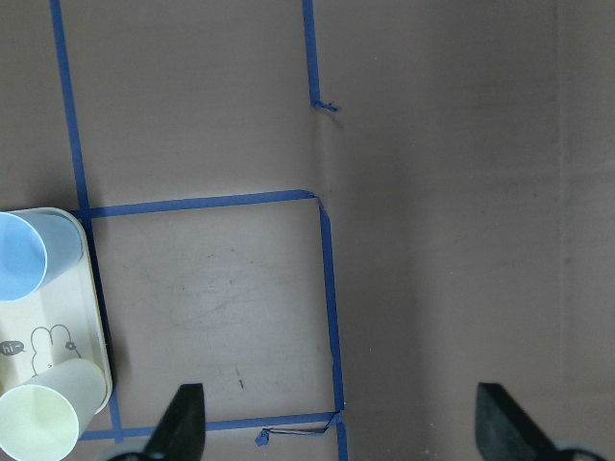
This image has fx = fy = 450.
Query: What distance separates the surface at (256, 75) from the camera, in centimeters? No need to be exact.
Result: 43 centimeters
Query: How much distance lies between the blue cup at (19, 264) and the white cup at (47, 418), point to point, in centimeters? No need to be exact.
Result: 16 centimeters
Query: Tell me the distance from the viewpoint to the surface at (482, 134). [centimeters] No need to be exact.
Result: 44 centimeters
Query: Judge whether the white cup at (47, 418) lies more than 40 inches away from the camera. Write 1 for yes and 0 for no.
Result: 0
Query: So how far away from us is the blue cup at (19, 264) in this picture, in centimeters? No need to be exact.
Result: 43 centimeters
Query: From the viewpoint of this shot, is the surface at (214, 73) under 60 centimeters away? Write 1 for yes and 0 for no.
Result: 1
